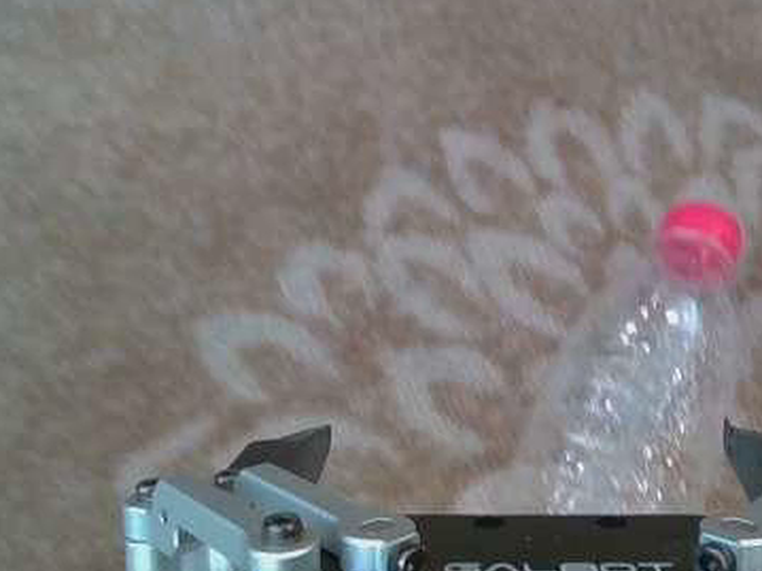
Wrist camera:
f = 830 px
Input: width of the red cap in centimeters? No need to be exact. Just the number.
Output: 3
Input: The red cap near x=699, y=234 to the bottle near x=637, y=389, how far in centimeters? No need to be exact. Just the number.
Output: 7
